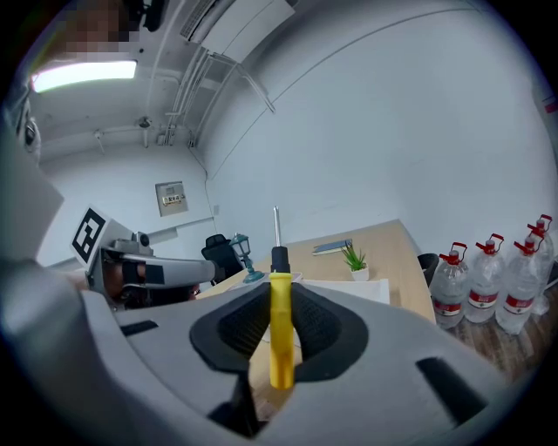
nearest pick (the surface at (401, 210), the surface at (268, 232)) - the surface at (401, 210)
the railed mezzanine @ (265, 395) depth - railed mezzanine not visible
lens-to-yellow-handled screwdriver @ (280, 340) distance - 9.4 centimeters
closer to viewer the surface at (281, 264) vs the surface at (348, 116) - the surface at (281, 264)
